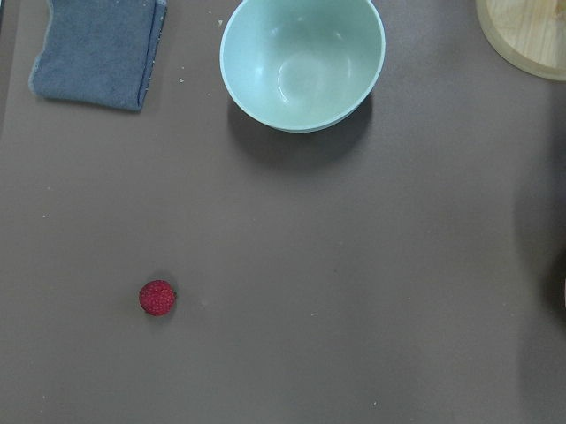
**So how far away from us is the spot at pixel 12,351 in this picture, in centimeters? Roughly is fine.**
Around 40 cm.

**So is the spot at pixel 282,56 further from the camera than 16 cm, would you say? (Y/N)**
Y.

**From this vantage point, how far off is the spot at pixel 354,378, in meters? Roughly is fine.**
Around 0.35 m.

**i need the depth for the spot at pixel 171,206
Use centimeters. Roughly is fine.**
Around 39 cm.

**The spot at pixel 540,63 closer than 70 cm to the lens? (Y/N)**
Y.

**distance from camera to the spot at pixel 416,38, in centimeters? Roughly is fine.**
Around 37 cm.

